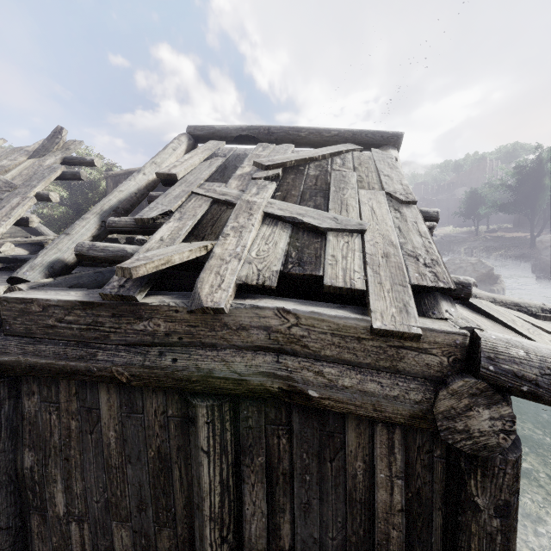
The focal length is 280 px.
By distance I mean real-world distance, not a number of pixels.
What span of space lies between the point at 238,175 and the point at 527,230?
64.2m

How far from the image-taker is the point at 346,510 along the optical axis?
248 centimetres

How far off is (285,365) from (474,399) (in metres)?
1.42

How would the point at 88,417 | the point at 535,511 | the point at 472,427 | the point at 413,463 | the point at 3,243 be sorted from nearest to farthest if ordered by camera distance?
the point at 472,427 → the point at 413,463 → the point at 88,417 → the point at 3,243 → the point at 535,511

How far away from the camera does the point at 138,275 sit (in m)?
2.22

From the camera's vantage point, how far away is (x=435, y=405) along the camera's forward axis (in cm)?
209

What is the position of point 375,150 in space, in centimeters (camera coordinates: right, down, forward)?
(204, -254, 559)

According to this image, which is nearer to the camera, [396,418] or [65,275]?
[396,418]

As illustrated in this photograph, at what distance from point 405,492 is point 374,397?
3.20ft

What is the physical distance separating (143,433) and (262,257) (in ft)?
6.81

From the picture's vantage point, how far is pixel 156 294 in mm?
2777

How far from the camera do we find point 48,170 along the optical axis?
598cm

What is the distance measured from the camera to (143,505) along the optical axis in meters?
2.81

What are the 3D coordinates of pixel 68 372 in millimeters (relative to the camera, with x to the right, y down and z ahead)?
(-1996, 934, 2656)

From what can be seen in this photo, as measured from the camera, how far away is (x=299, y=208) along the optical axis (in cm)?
349

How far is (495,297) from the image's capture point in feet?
13.4

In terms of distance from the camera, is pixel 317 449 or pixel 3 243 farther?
pixel 3 243

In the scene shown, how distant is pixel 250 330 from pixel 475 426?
1861 millimetres

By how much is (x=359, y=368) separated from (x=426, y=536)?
1633 millimetres

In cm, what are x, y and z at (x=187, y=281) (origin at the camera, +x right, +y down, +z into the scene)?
(-155, 10, 482)

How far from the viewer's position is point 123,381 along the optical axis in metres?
2.59

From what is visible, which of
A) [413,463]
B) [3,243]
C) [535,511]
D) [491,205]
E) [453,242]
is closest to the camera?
[413,463]

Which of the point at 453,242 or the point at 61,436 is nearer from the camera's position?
the point at 61,436
